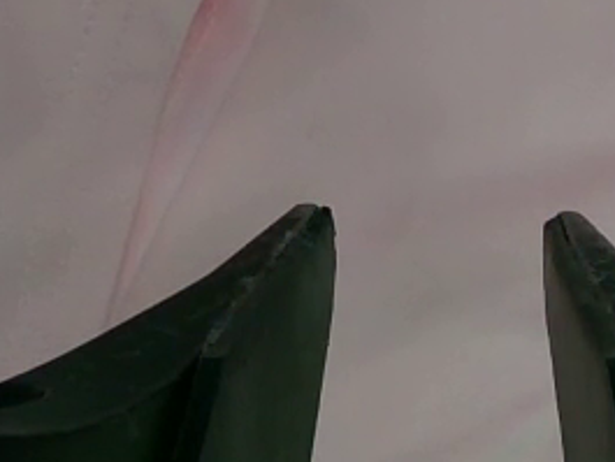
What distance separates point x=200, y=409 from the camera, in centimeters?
~8.2 cm
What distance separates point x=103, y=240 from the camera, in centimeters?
~21.4 cm
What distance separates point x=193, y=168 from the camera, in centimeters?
~21.7 cm
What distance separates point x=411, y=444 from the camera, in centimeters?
~26.0 cm
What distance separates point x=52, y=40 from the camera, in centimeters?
~19.9 cm
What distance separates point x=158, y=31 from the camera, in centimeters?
~20.5 cm
